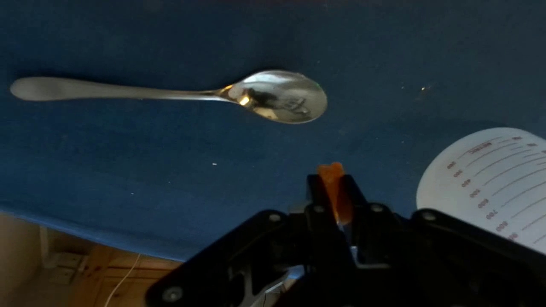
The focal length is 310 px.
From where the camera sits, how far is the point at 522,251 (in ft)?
0.326

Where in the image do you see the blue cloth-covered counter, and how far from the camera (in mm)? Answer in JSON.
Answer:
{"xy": [170, 144], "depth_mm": 208}

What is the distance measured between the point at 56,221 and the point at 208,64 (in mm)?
170

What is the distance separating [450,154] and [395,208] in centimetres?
6.7

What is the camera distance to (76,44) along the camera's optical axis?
165 mm

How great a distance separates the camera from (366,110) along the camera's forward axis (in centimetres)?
21.4

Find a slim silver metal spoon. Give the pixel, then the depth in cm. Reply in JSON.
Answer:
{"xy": [170, 94], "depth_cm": 18.6}

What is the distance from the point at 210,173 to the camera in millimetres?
227

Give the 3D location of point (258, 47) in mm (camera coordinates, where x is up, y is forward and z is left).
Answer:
(62, 179, 10)

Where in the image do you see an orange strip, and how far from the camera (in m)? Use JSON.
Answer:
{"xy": [337, 192], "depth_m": 0.159}

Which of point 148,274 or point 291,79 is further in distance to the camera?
point 148,274

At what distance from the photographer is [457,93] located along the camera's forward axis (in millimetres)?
217

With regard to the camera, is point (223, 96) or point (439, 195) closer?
point (223, 96)

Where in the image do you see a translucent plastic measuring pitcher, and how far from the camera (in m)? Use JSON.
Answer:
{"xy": [482, 179], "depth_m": 0.201}

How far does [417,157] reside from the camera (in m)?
0.245

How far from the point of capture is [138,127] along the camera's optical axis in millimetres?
197

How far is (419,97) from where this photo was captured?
0.214 m

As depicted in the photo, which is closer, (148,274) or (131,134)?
(131,134)

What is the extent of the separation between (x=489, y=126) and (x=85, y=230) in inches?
12.60

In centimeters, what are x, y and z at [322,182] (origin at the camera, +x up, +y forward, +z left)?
(-1.3, 15.6, -2.3)

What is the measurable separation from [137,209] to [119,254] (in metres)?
1.156
